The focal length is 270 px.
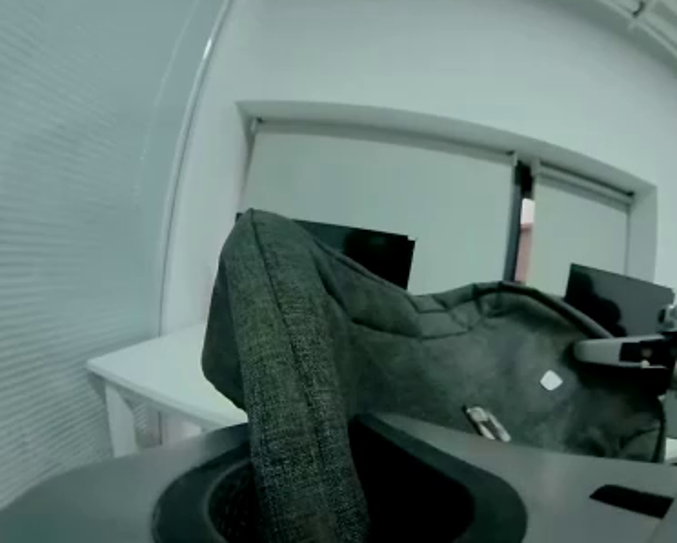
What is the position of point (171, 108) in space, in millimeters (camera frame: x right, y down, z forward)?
(-578, -582, 793)

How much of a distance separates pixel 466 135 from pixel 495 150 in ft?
0.607

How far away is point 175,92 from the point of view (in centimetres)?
78.8

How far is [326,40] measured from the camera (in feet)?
3.611

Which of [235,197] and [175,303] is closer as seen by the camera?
[175,303]

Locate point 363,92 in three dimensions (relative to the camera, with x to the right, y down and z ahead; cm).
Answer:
(11.4, -78.6, 108.7)

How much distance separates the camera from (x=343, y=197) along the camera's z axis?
4.152 feet

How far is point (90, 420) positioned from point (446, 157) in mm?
1737

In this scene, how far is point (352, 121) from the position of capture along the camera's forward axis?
1.229m

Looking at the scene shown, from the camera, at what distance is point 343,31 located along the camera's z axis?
1.094 metres

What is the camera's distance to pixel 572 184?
1.182 m

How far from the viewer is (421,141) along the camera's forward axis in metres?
1.236

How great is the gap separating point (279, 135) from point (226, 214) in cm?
47.6

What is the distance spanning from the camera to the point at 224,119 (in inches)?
42.79

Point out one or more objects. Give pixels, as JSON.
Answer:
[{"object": "grey backpack", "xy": [505, 368]}]

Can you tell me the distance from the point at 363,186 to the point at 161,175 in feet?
2.792

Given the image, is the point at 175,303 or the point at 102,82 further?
the point at 175,303

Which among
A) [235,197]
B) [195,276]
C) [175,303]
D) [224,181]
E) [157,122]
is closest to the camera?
[157,122]
